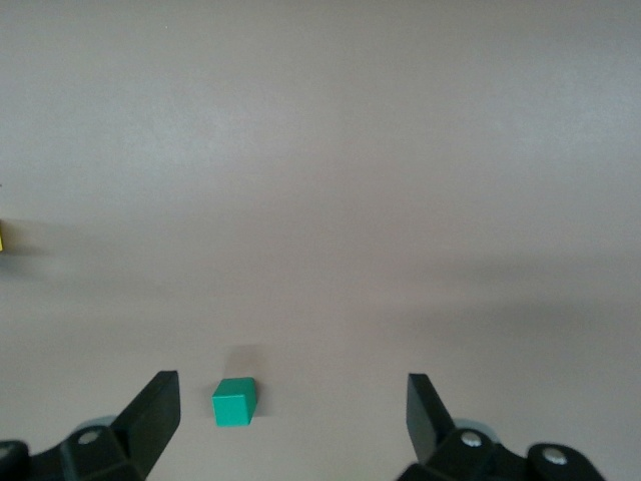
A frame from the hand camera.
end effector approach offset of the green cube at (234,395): 14.3 in
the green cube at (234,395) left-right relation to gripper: left
